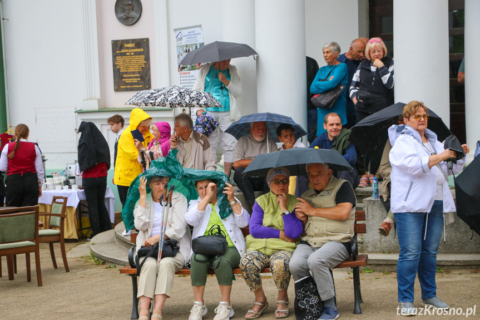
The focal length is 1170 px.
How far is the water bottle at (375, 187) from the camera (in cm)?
1375.8
